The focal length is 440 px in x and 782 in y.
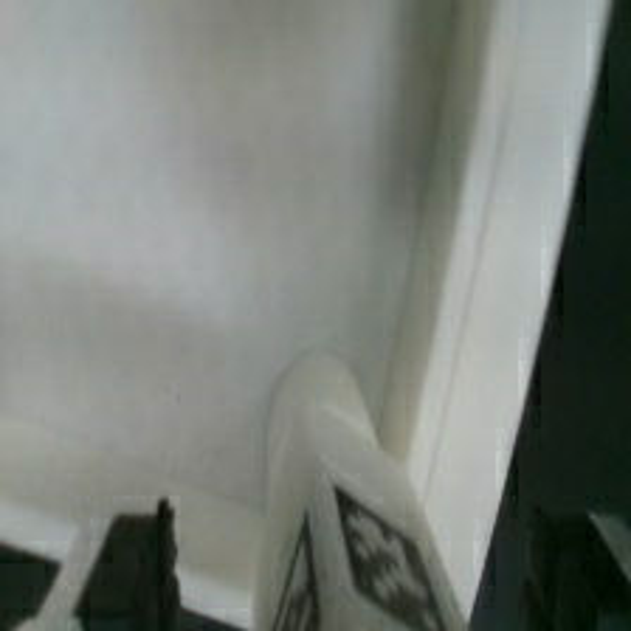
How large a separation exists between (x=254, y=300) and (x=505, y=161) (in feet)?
0.244

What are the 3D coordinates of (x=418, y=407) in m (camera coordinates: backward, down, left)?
(-0.120, 0.015, -0.027)

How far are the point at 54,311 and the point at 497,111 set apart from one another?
12.6 cm

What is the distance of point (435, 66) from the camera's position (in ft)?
0.433

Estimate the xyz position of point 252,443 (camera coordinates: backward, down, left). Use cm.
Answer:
(-14.6, 2.5, 2.2)

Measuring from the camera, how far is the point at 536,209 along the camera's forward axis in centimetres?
11.4

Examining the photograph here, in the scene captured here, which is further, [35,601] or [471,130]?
[35,601]

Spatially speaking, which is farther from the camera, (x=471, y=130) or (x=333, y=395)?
(x=333, y=395)

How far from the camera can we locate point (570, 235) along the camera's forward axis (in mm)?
148

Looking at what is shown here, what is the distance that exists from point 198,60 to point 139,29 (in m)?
0.016

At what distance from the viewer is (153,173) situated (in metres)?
0.129

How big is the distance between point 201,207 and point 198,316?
0.019 m

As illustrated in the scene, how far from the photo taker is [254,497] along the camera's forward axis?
148 millimetres

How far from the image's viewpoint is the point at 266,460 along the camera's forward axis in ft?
0.481

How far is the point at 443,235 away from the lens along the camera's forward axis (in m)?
0.115

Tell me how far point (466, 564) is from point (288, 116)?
89 millimetres

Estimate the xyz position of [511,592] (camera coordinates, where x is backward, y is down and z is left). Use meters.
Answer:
(-0.166, 0.059, -0.071)

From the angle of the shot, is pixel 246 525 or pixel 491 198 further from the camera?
pixel 246 525

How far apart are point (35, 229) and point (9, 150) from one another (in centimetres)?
1.3

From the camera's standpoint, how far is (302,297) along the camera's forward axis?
140mm

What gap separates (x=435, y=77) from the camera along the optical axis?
0.131 m
